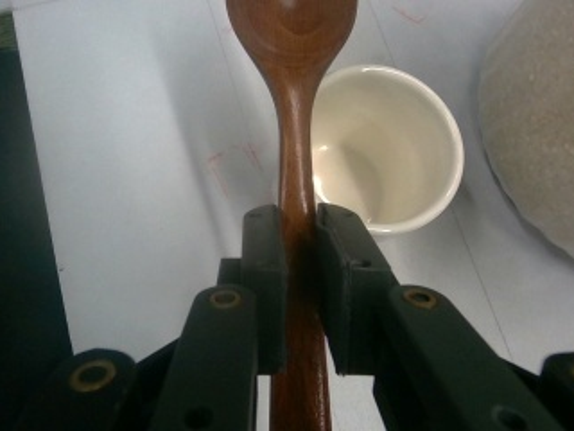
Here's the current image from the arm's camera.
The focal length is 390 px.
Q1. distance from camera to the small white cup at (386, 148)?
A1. The small white cup at (386, 148) sits about 7in away.

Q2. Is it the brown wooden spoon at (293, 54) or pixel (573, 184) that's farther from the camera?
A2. It's pixel (573, 184).

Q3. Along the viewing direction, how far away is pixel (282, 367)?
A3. Depth: 3in.

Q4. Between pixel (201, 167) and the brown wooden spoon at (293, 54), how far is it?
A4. Estimated: 4in.

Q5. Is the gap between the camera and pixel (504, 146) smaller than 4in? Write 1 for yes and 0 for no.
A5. 0

